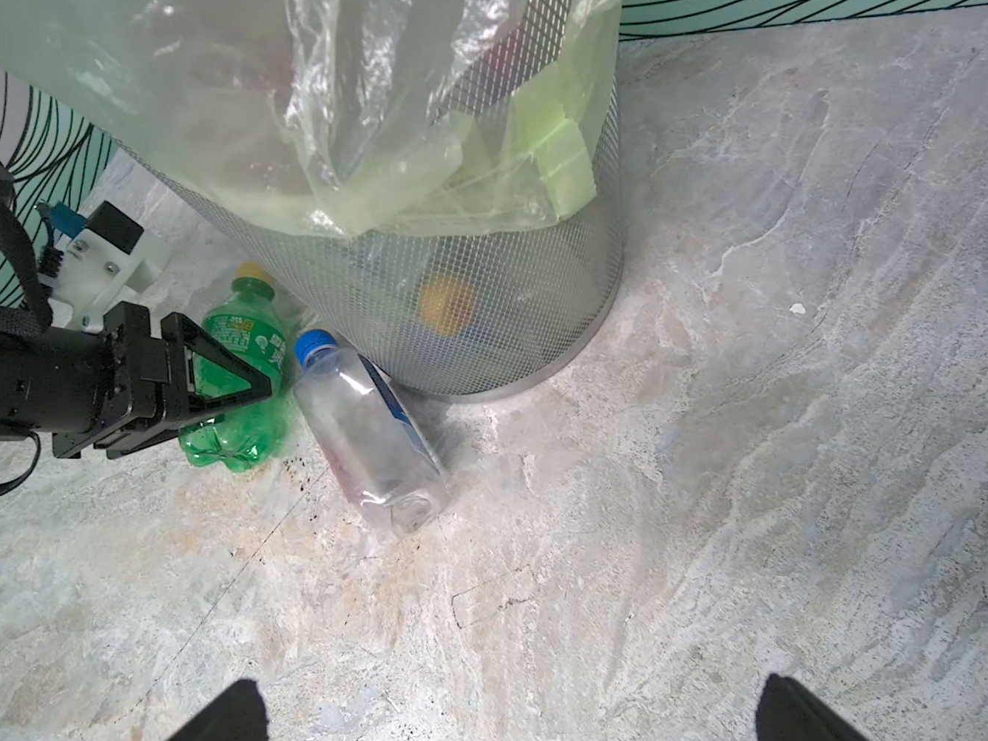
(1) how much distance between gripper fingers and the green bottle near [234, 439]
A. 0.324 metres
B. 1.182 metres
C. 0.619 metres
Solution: A
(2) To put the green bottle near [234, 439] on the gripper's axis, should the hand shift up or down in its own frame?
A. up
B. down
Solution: B
